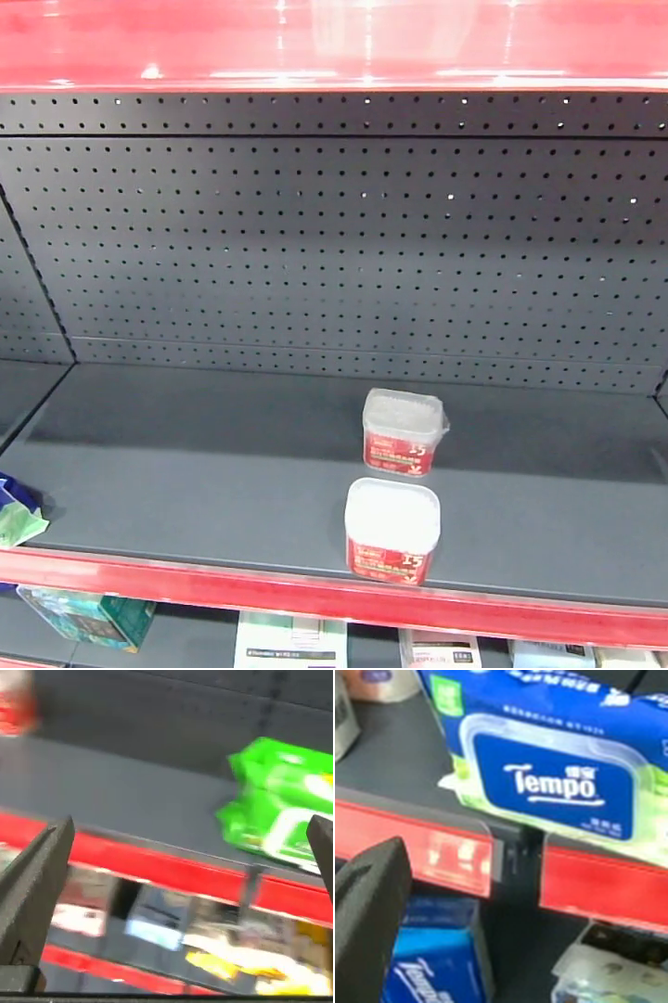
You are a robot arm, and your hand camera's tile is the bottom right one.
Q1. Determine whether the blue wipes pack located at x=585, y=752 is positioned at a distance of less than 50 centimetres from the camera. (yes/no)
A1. yes

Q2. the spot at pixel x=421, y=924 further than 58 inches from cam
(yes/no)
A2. no

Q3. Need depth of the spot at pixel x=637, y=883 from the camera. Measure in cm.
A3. 40.6 centimetres

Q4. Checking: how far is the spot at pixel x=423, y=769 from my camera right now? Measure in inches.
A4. 20.1 inches

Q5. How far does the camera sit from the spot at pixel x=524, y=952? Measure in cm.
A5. 91.1 centimetres

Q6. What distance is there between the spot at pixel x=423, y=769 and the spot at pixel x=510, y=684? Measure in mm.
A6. 140 millimetres

